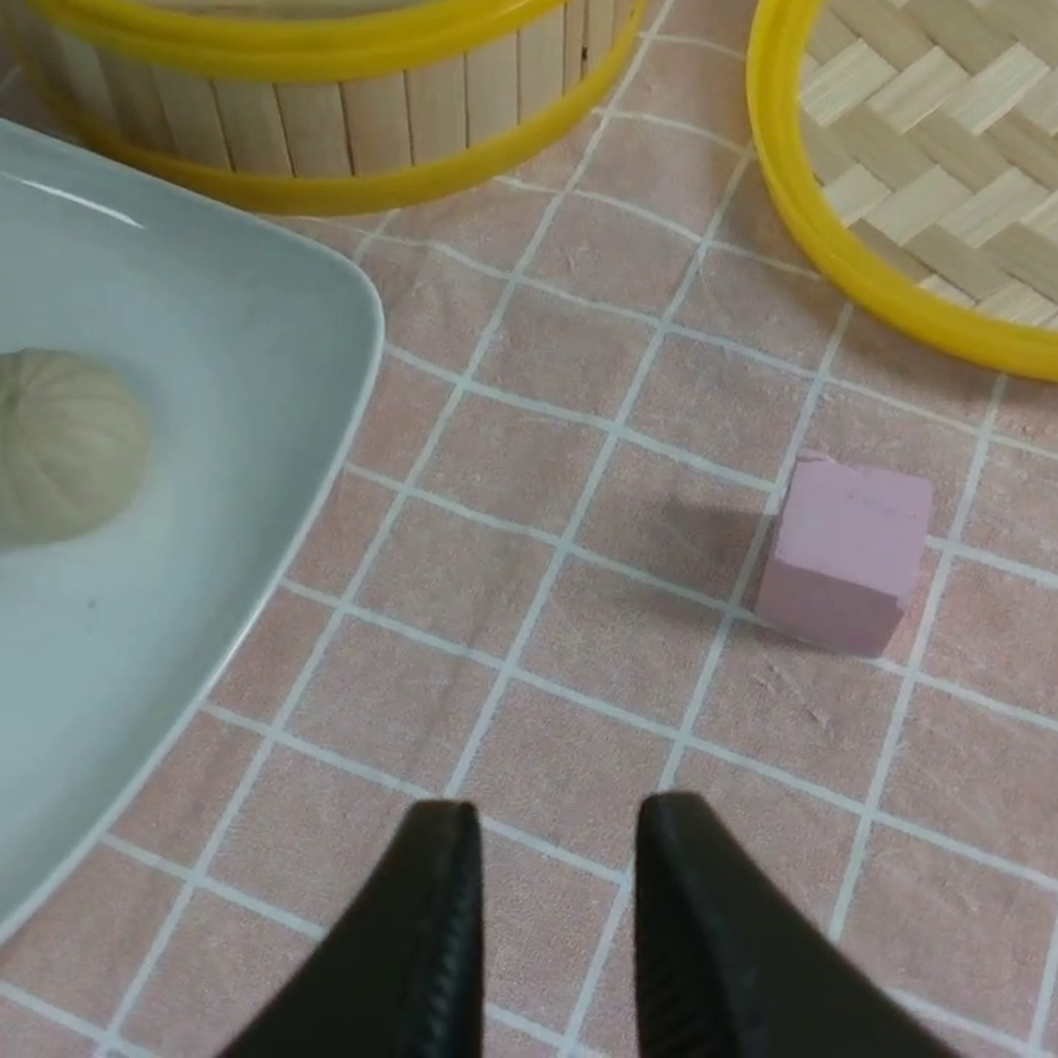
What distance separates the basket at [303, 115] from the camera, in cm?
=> About 38.8 cm from the camera.
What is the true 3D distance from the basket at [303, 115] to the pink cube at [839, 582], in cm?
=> roughly 20.5 cm
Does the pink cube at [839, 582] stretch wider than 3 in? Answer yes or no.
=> no
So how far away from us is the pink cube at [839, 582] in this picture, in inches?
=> Somewhere near 12.5 in.
